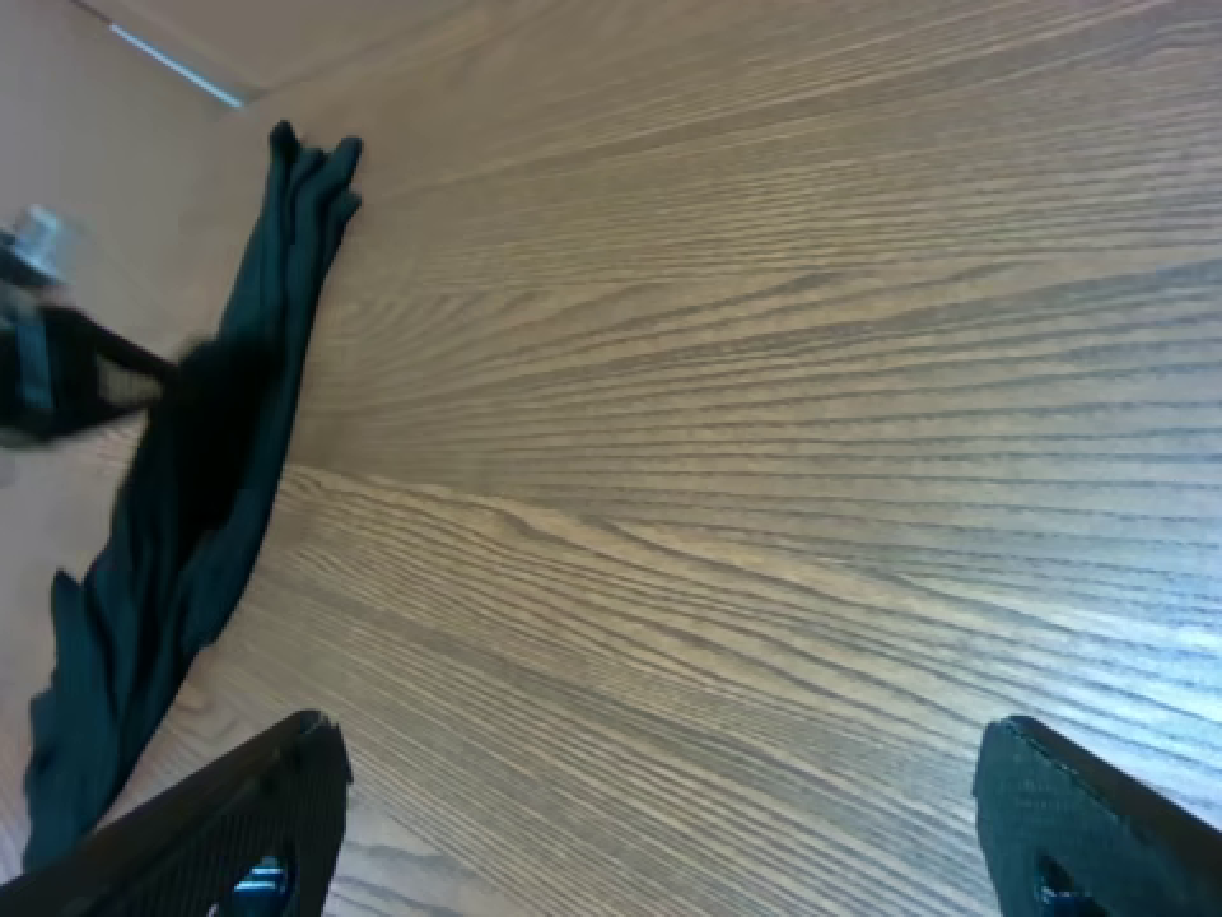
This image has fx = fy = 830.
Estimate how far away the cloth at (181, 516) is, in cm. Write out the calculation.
Physical span ≈ 57.9 cm
Endpoints: (31, 827), (360, 149)
Apparent span = √((360 − 31)² + (827 − 149)²) = 754 px
Depth = focal length × physical span ÷ apparent span = 830 × 57.9 ÷ 754 = 63.7 cm
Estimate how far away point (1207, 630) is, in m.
0.228
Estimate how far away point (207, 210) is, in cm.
85.6
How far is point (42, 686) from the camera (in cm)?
71.1
